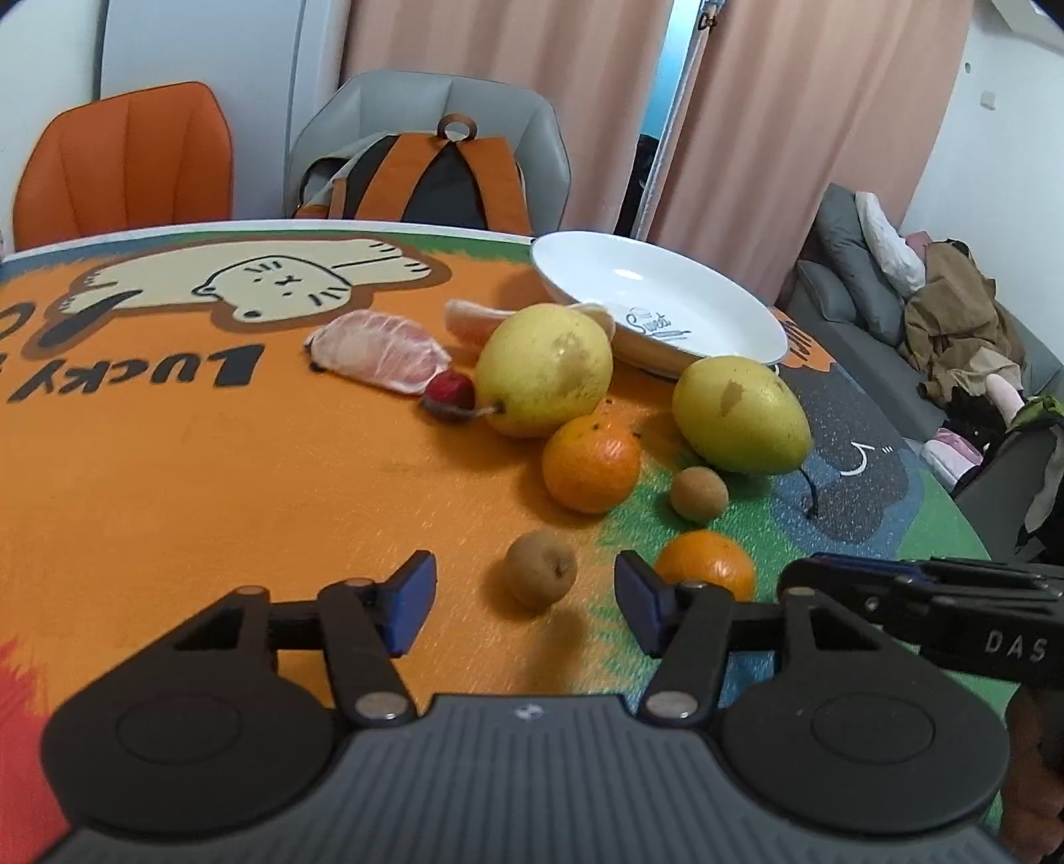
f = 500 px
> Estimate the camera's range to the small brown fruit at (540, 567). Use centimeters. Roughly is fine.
Roughly 17 centimeters
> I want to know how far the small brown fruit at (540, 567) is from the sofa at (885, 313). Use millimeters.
Roughly 2056 millimeters
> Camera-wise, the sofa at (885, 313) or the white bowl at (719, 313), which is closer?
The white bowl
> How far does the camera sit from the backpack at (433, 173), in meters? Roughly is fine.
Roughly 0.65 meters
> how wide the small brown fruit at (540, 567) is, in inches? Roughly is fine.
Roughly 1 inch
